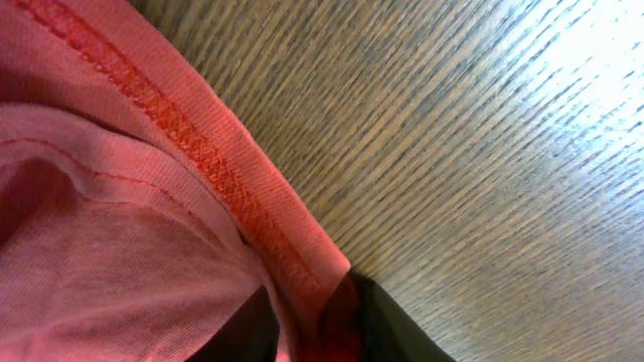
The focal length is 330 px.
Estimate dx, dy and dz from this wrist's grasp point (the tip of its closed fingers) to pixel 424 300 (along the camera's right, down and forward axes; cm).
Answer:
(3.1, 0.1, 0.2)

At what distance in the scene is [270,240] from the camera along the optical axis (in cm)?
8.1

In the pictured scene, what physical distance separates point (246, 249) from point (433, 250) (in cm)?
4.9

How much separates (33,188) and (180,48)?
2.08 inches

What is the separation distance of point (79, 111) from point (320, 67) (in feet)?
0.170

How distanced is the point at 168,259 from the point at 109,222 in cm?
1.7

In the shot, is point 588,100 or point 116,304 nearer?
point 588,100

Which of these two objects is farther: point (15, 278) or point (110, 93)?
point (15, 278)

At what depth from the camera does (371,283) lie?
9.1 cm

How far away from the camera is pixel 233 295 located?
0.304 ft

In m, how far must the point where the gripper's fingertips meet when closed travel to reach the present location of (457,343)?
0.051

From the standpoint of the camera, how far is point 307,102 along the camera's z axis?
0.220ft

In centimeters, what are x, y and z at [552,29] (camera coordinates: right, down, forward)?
(4.3, -2.8, 5.9)

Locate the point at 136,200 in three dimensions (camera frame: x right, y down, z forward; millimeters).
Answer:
(-44, 5, 79)

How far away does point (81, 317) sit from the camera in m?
0.101

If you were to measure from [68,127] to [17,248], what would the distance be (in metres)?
0.043

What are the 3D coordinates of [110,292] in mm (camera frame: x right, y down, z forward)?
(-61, 33, 95)

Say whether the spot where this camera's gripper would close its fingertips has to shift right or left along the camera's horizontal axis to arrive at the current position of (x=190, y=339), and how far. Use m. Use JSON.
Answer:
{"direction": "left", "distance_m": 0.041}

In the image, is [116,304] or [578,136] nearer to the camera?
[578,136]

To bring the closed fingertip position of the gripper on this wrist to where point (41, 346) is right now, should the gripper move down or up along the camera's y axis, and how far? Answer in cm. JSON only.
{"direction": "down", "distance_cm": 2.2}

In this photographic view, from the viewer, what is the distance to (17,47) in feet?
0.206

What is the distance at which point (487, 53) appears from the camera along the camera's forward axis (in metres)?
0.062

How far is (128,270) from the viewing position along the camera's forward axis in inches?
3.53

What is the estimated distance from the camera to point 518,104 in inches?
2.61

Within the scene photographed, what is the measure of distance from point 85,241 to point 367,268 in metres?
0.075
